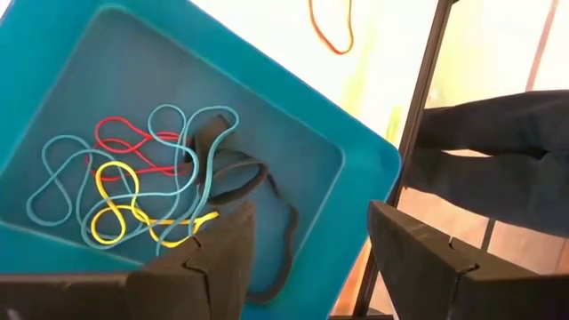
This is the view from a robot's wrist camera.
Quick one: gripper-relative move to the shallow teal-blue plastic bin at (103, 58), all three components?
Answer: left 138 mm, up 56 mm, forward 114 mm
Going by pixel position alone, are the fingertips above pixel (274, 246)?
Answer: yes
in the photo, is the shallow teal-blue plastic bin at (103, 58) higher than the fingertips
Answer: yes
